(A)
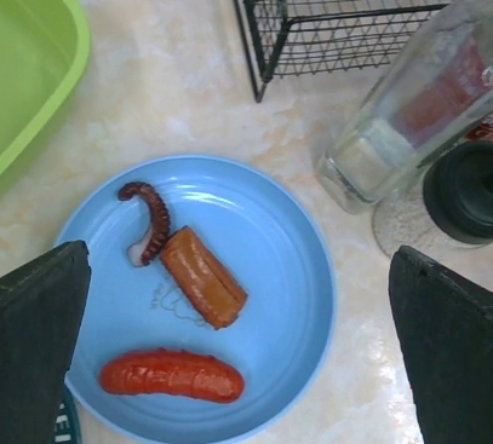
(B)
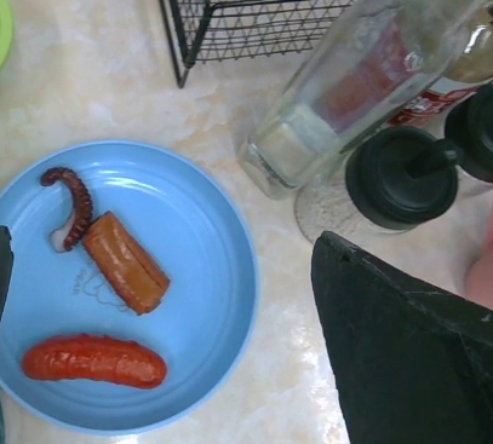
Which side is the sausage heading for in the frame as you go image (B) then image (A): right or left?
right
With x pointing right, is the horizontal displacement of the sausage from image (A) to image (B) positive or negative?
negative
